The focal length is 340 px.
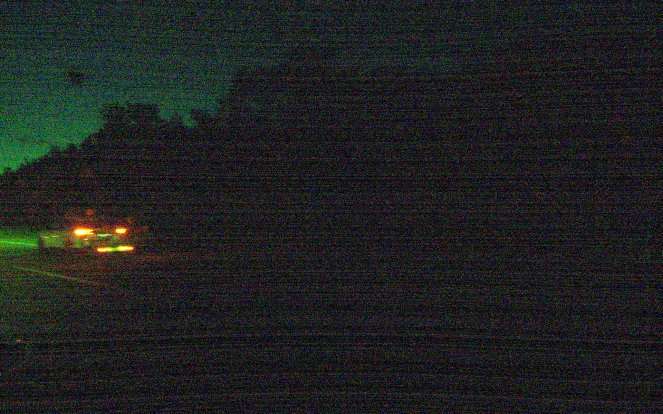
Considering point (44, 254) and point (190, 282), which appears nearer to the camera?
point (190, 282)

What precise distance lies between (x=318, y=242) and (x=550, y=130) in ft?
42.3

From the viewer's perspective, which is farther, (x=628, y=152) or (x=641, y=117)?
(x=628, y=152)

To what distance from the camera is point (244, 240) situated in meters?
17.6

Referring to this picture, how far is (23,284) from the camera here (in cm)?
775

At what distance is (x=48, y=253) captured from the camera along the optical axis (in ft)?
47.3

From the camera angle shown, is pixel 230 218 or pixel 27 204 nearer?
pixel 230 218

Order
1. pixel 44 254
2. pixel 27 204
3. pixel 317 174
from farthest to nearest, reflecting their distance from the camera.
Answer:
1. pixel 27 204
2. pixel 317 174
3. pixel 44 254

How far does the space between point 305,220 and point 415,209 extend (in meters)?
5.95

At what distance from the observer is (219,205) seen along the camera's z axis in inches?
975

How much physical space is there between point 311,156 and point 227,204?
49.8 feet

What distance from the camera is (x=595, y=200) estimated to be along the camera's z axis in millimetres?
12608

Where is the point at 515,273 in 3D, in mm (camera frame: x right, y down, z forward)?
(5058, 1608, 9370)

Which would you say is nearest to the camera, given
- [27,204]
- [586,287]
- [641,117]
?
[586,287]

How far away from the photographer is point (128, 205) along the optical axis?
108 ft

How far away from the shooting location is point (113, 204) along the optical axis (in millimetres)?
33550

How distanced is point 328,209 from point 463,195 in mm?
7254

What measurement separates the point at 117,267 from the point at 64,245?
4227 mm

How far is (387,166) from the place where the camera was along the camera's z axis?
74.9ft

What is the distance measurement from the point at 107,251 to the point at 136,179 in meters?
37.5

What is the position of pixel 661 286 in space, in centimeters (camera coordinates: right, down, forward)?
(750, 160, 770)

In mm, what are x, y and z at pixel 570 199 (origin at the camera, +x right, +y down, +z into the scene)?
(8747, -482, 12415)

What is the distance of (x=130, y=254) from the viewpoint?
13077mm
